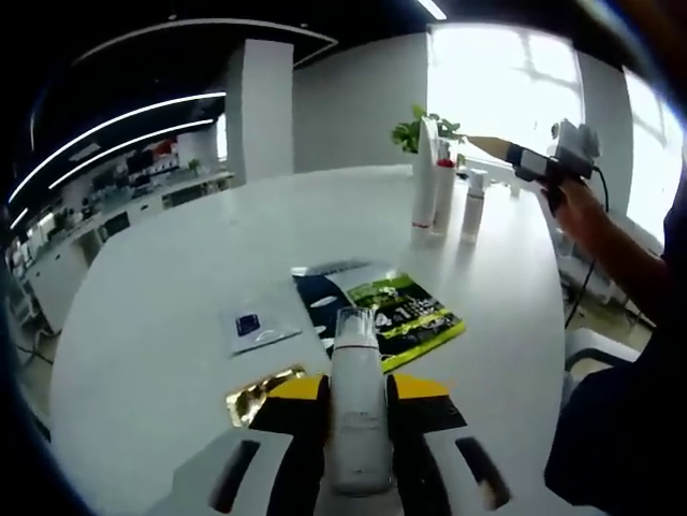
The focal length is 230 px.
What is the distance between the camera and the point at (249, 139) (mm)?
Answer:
roughly 2118 millimeters
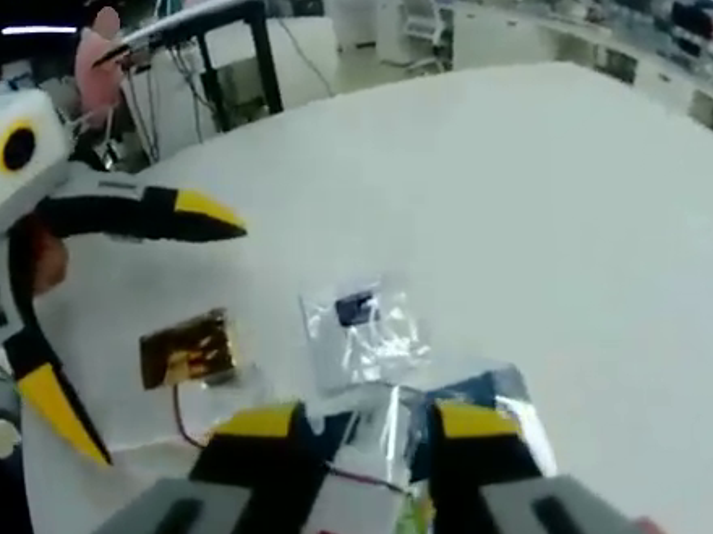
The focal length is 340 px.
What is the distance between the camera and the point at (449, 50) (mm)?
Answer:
roughly 2576 millimeters
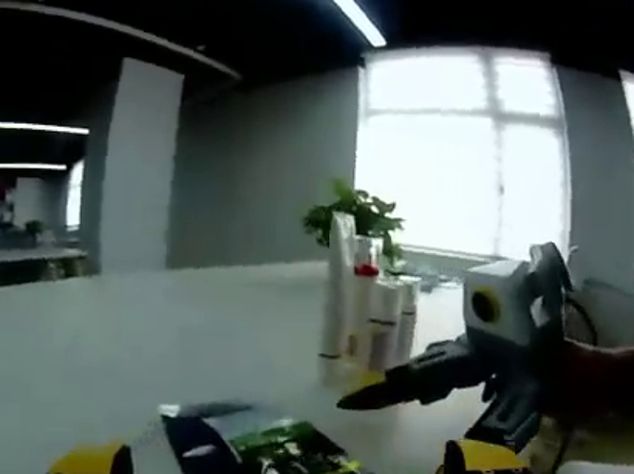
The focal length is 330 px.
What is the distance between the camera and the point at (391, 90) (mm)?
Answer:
roughly 2487 millimeters
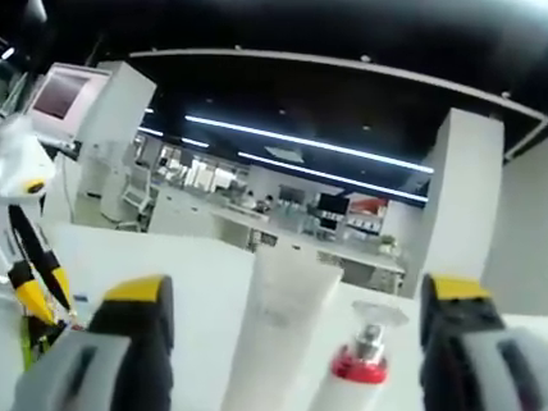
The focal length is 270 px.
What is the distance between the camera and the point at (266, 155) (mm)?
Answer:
roughly 4448 millimeters
